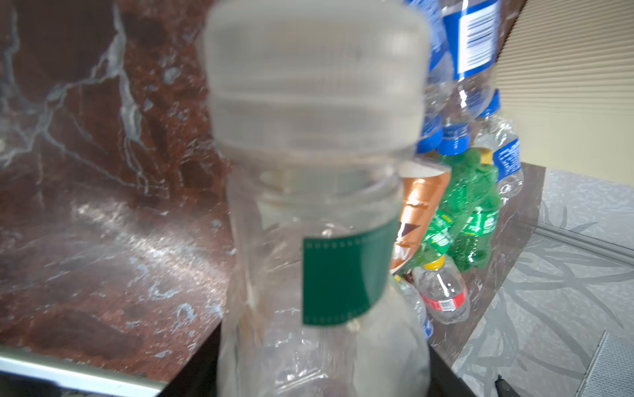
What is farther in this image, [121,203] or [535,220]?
[535,220]

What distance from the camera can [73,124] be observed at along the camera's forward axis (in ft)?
0.332

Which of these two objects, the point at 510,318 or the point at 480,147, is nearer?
the point at 480,147

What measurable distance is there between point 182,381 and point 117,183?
0.333 ft

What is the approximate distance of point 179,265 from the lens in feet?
0.471

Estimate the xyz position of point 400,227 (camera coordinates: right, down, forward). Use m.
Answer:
(0.067, 0.021, 0.176)

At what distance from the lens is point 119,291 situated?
0.129 m

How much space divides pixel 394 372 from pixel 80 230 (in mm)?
154

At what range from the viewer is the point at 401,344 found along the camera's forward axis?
0.072m

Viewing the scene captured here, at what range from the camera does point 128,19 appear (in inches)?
3.99

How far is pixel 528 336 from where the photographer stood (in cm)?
62.5

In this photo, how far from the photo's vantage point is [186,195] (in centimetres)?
13.4

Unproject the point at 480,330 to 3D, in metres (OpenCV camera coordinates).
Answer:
(0.507, 0.379, 0.680)

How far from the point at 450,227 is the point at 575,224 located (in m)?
0.800

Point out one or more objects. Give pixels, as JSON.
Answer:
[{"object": "clear bottle", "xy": [319, 262]}]

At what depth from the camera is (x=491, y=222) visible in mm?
270

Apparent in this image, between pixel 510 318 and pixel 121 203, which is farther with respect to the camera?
pixel 510 318
